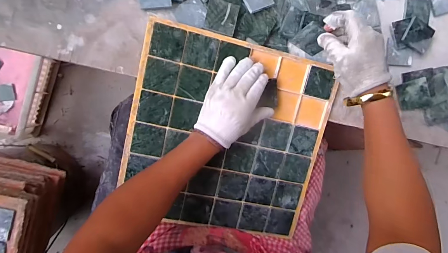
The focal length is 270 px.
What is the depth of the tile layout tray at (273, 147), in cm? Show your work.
Edge pixels: (130, 112), (315, 160)
Real span ≈ 31.7 cm
Apparent span = √((315 − 130)² + (160 − 112)²) = 191 px
Depth = focal length × real span / apparent span = 270 × 31.7 / 191 = 44.8 cm
